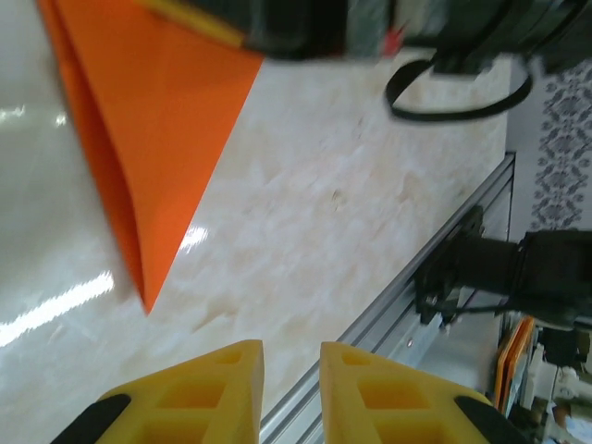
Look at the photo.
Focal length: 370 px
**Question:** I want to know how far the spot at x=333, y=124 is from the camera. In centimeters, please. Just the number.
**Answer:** 22.5

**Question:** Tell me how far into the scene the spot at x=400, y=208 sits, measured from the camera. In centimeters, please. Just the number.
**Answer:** 31.6

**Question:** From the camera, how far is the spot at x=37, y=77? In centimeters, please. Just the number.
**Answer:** 11.0

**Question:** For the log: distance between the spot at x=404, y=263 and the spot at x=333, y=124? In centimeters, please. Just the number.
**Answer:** 17.3

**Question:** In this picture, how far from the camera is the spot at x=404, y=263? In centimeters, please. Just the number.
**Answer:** 34.2

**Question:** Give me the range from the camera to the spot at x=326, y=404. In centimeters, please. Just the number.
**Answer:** 8.1

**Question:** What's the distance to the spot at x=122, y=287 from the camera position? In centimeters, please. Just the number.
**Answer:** 14.0

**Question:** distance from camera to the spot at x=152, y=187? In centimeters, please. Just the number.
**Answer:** 14.2

